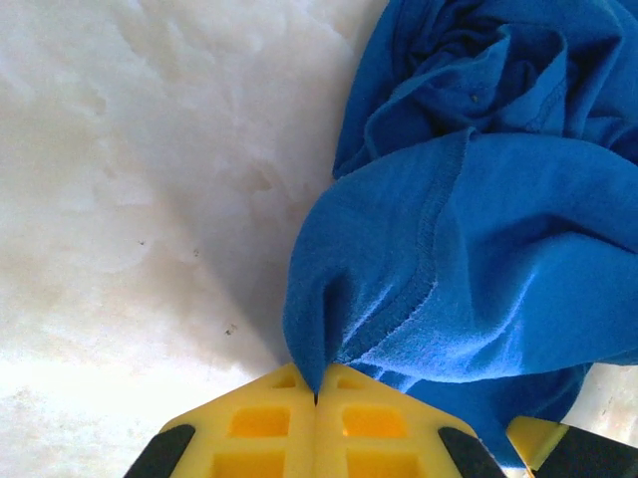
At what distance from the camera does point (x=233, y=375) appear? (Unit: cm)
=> Looks like 17.8 centimetres.
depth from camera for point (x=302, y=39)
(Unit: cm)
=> The depth is 17.0 centimetres.
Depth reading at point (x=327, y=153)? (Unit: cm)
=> 18.4 centimetres, roughly.
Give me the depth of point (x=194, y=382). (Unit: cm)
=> About 16.9 centimetres.
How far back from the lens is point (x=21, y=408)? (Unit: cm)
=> Roughly 13.9 centimetres.
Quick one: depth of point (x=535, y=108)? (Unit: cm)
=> Around 16.3 centimetres.
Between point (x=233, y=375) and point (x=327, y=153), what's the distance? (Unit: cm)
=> roughly 11.1 centimetres
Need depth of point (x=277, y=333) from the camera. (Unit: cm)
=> It's roughly 18.5 centimetres from the lens.
